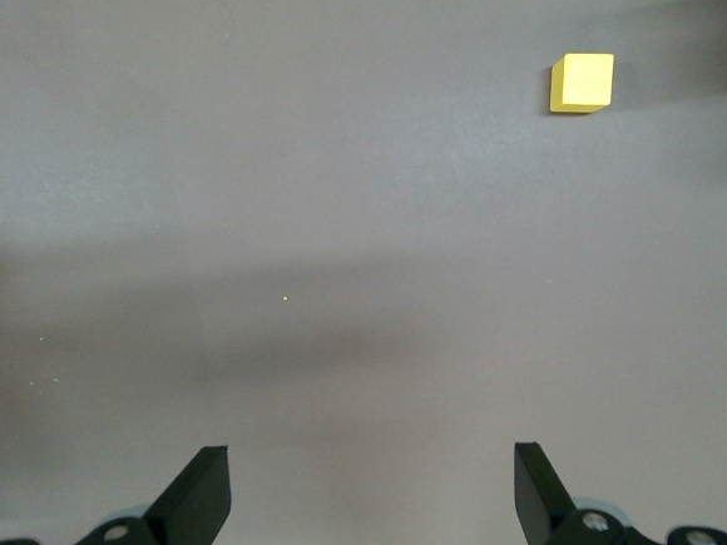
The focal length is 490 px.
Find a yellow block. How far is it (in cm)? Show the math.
Location: (580, 74)
Endpoints: (552, 83), (612, 83)
Size in the image = 612 - 552 = 60 px
Physical size ~ 6.0 cm
Distance from the camera = focal length * physical size / size in the image = 490 * 6.0 / 60 = 49.0 cm
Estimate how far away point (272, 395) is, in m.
0.604
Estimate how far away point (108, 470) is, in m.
0.630
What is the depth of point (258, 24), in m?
0.530
